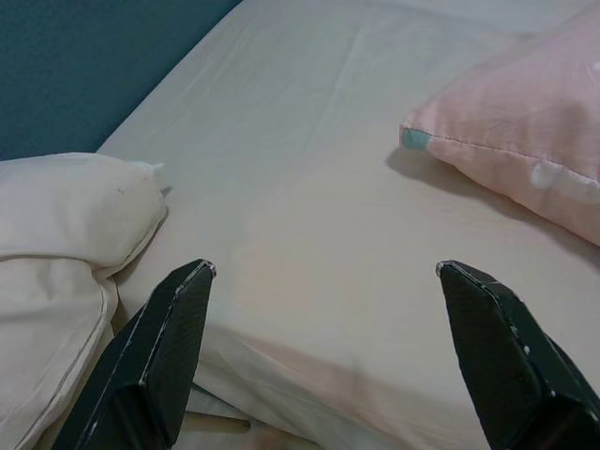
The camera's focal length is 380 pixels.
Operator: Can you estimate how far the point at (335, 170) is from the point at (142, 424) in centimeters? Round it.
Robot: 38 cm
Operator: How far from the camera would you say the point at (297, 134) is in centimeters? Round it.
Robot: 51 cm
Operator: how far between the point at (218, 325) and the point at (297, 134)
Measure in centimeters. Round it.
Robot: 27 cm
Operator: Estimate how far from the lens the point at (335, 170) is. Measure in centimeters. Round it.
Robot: 43 cm
